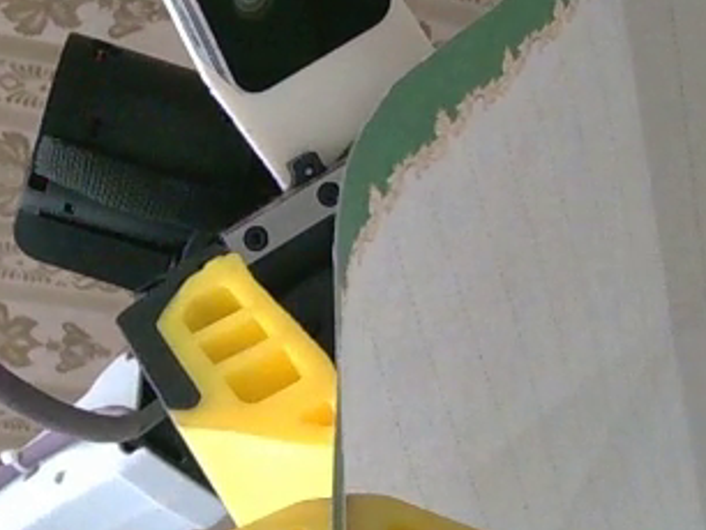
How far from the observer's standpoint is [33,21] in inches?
23.86

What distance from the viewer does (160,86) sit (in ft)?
0.86

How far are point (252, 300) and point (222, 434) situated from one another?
30 millimetres

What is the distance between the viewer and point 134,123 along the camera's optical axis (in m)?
0.26

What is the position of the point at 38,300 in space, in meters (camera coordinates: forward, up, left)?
(0.706, -0.028, 0.248)

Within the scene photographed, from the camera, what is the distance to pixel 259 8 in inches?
7.21

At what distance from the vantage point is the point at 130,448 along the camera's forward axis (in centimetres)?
31.9

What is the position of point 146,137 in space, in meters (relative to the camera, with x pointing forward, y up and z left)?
(0.256, 0.037, 0.059)

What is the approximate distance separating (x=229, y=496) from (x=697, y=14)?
0.352 ft

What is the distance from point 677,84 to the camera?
0.15m

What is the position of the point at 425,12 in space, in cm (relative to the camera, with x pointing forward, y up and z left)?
(64.8, 18.5, -5.3)

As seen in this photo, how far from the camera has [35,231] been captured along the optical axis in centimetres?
26.7

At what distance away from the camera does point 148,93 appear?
0.26 meters

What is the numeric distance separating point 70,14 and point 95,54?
0.39 meters

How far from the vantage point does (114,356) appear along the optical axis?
0.74 m
